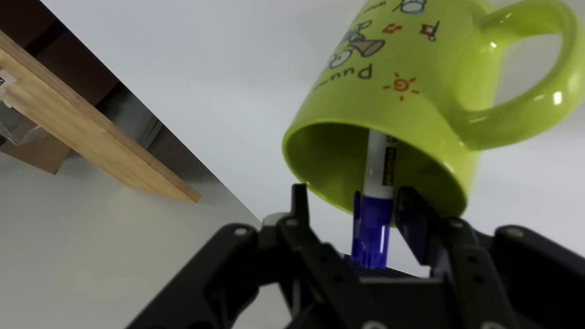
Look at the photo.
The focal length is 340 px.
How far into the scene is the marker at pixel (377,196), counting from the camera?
178 mm, roughly.

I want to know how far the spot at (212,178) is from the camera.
Estimated at 1214 mm.

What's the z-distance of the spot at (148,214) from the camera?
That's 1214 mm.

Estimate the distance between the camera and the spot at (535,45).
167 mm.

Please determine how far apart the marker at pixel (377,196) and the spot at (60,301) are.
1313 mm or so.

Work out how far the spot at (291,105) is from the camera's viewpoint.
Depth: 301 mm.

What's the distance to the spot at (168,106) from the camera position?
418 mm, roughly.

